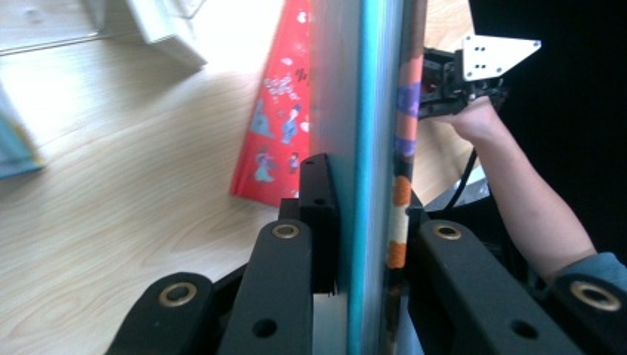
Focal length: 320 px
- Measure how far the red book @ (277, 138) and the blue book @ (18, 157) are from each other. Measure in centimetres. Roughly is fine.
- 22 centimetres.
